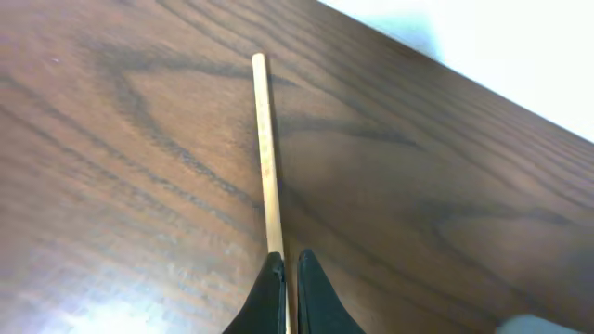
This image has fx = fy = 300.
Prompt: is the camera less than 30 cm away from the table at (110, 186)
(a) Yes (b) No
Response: (a)

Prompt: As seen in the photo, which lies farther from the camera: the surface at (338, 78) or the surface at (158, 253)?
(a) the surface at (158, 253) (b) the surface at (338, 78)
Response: (b)

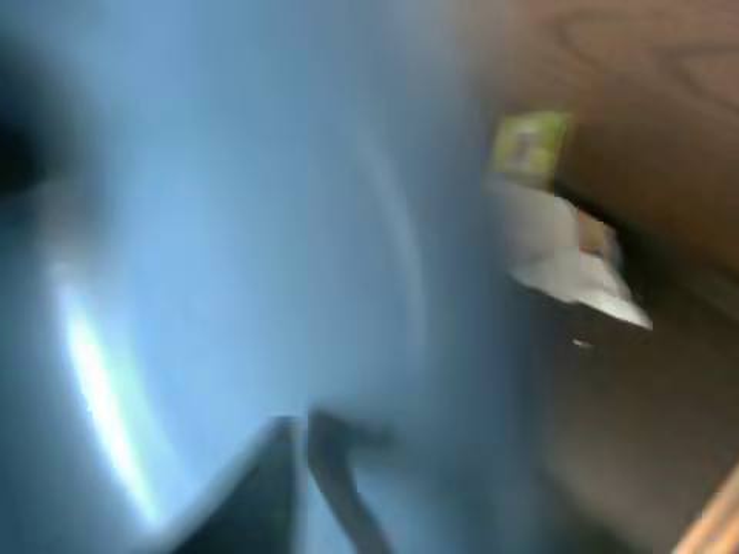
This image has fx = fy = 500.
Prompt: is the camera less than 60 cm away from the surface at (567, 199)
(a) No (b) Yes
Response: (b)

